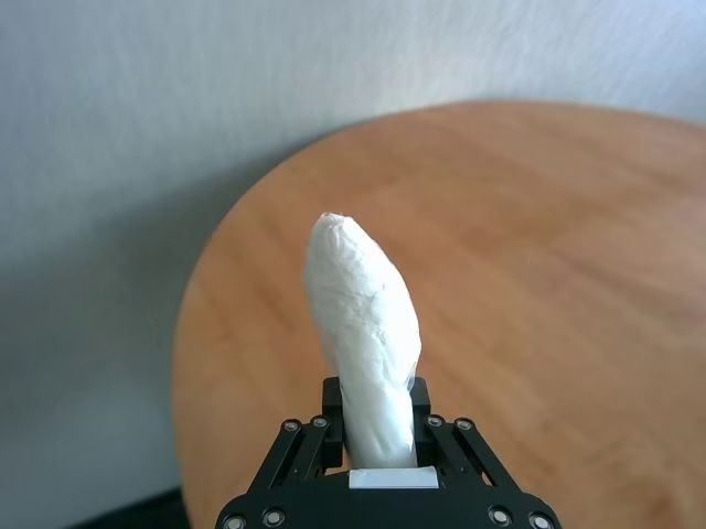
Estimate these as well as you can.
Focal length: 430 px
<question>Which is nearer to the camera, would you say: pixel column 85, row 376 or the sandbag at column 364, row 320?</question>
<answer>sandbag at column 364, row 320</answer>
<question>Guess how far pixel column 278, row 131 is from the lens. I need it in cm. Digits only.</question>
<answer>46.2</answer>
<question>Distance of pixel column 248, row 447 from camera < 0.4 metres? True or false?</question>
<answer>True.</answer>
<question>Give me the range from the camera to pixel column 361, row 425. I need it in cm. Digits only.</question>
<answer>14.4</answer>
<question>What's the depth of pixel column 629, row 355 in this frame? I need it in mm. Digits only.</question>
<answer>255</answer>
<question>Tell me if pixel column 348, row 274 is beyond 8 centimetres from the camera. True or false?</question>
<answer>True.</answer>
